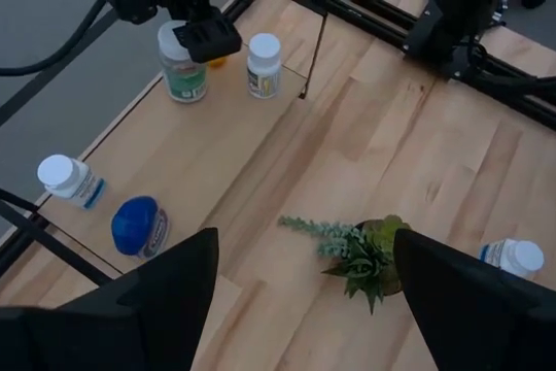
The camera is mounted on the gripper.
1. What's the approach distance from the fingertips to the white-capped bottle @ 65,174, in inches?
10.6 inches
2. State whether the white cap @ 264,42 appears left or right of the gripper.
Left
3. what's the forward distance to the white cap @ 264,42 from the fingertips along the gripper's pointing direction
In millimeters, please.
404 millimeters
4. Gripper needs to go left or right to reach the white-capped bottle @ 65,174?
Left
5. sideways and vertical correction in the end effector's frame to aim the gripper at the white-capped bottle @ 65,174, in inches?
10.3 inches to the left and 2.4 inches down
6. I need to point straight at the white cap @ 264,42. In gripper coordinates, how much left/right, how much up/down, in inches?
1.4 inches to the left and 3.5 inches up
